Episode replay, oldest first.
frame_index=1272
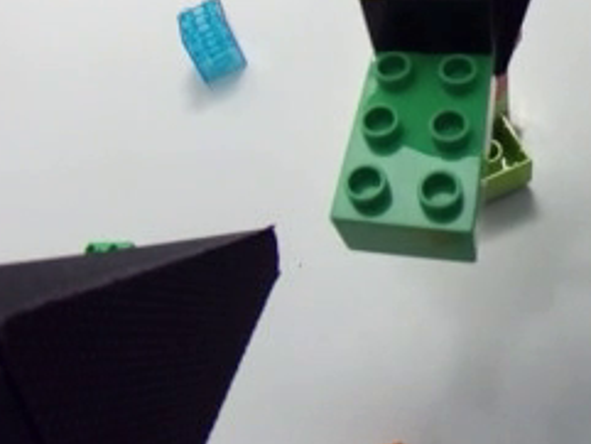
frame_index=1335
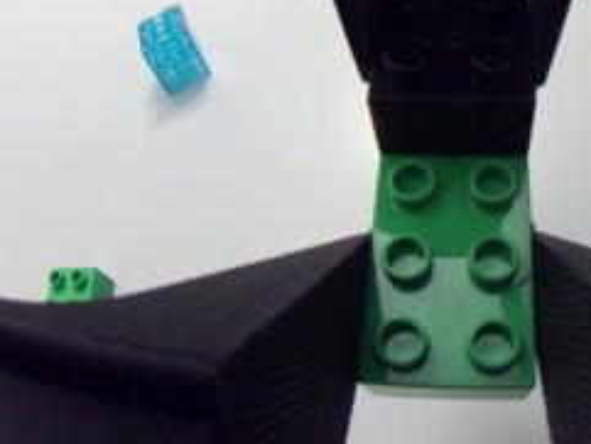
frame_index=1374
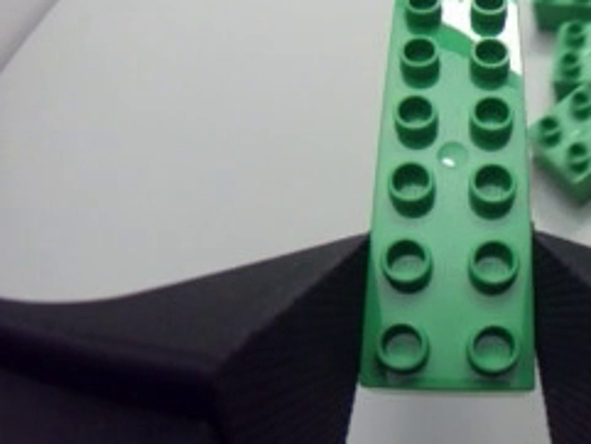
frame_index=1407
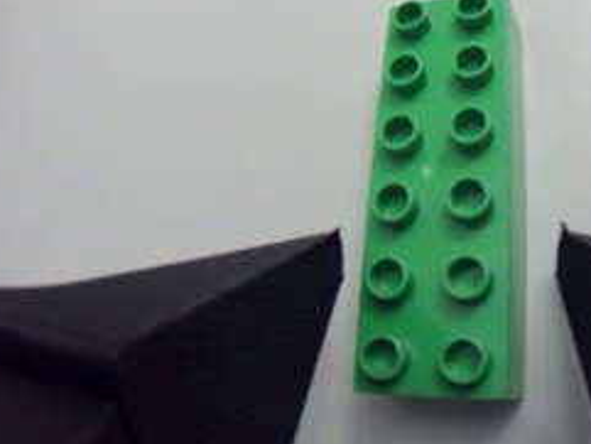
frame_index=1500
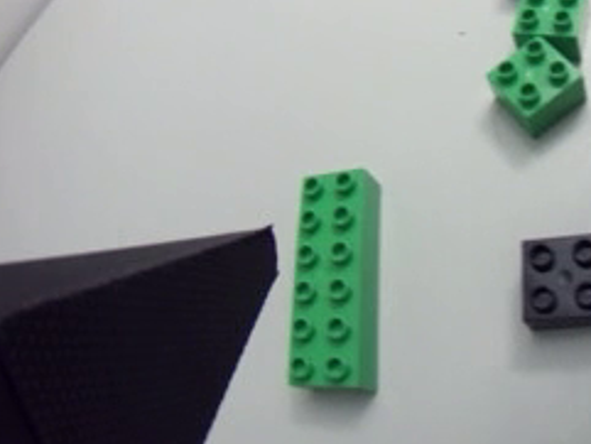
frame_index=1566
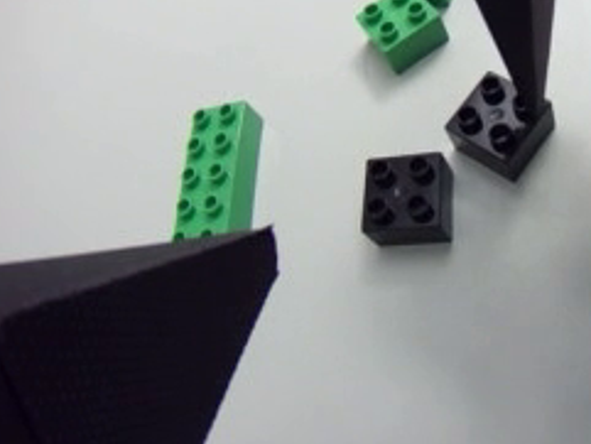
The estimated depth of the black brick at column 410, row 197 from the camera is 0.205 metres.
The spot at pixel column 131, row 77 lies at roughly 0.356 metres from the camera.
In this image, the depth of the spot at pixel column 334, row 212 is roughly 0.245 metres.
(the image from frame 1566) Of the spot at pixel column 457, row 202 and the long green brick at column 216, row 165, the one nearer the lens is the spot at pixel column 457, row 202.
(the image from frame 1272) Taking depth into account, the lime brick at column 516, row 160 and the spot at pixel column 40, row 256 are 0.291 metres apart.
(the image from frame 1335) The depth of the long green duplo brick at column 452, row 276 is 0.100 metres.
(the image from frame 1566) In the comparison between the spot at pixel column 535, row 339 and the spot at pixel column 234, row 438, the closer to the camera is the spot at pixel column 535, row 339.
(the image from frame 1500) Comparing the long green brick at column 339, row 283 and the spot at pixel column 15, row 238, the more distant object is the spot at pixel column 15, row 238.
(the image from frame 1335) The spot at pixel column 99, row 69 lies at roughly 0.385 metres from the camera.
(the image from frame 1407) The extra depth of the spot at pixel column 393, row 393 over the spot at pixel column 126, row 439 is 0.057 metres.
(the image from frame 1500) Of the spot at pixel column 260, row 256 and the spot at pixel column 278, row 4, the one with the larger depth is the spot at pixel column 278, row 4.
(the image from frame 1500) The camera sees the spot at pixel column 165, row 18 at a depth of 0.420 metres.
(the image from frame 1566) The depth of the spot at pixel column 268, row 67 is 0.297 metres.
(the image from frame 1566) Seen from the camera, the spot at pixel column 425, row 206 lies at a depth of 0.201 metres.
